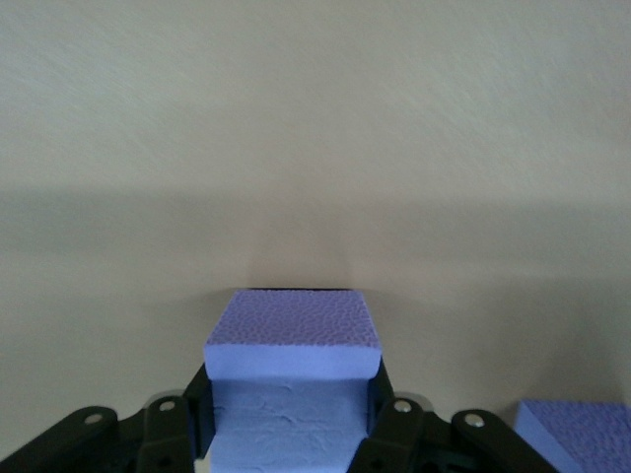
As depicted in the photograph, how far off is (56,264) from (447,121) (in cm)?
19.9

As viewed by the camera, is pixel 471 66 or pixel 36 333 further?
pixel 36 333

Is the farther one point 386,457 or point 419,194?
point 419,194

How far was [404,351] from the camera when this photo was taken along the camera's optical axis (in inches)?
7.84

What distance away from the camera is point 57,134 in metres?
0.17

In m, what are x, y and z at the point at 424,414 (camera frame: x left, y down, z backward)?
(-0.032, 0.052, -0.114)

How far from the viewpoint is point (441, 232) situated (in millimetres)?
186

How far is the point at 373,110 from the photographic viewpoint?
172 millimetres

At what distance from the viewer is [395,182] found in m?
0.18

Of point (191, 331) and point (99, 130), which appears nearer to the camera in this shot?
point (99, 130)

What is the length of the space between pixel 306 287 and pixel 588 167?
148mm

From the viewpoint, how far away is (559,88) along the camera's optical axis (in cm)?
17.2

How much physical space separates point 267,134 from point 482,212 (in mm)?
109

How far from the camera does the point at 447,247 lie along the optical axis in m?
0.19

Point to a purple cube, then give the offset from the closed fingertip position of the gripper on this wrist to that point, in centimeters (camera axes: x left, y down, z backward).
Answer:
(292, 361), offset (-0.2, -2.3, 3.9)

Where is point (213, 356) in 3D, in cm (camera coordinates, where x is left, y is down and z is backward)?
(3.5, 3.8, -12.5)

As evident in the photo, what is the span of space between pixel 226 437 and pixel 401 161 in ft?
0.44

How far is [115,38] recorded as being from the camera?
0.16 meters
